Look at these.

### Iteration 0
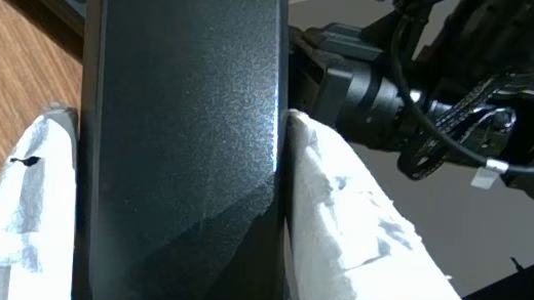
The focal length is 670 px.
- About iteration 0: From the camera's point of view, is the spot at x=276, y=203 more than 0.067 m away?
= Yes.

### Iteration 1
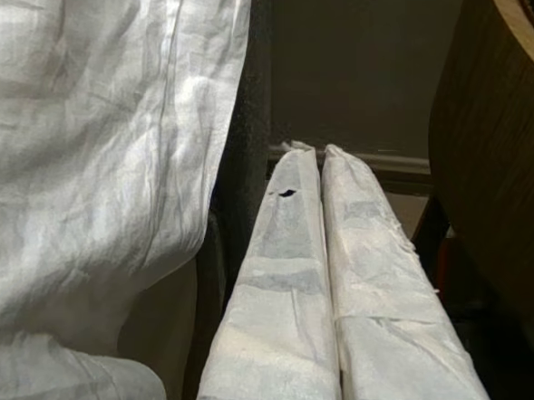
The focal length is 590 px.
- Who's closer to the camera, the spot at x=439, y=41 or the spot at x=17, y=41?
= spot at x=17, y=41
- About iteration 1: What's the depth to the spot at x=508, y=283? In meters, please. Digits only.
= 0.378
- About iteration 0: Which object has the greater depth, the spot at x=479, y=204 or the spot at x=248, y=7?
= spot at x=479, y=204

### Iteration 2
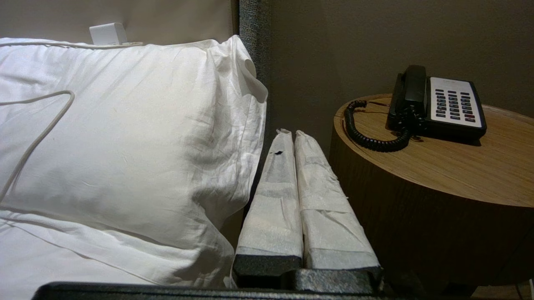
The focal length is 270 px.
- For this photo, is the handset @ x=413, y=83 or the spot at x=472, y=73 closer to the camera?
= handset @ x=413, y=83
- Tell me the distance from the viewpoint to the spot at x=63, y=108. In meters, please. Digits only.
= 0.368
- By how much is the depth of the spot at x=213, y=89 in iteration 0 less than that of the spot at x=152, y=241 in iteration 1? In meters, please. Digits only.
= 0.156
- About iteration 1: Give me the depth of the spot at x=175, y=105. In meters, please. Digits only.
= 0.292
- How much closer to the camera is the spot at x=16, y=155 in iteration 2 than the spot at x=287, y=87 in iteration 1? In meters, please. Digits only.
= 0.518
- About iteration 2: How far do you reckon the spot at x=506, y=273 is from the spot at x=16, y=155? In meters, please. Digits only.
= 0.661
